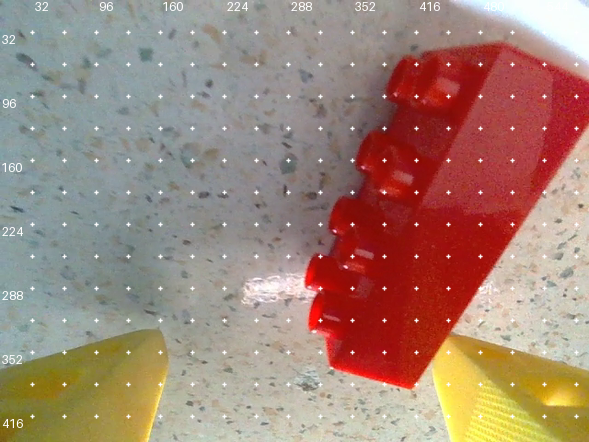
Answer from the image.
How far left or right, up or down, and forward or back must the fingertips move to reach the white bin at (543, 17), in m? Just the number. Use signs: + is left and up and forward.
[-0.051, 0.077, 0.020]
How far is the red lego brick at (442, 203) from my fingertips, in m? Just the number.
0.054
